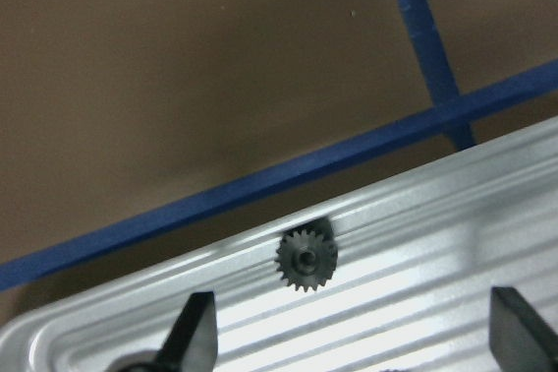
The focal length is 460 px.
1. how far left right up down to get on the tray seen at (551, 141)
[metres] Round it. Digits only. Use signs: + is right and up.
(+0.07, +0.06)
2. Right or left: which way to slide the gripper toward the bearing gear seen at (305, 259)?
left
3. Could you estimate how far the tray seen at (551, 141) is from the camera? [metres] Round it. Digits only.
0.16
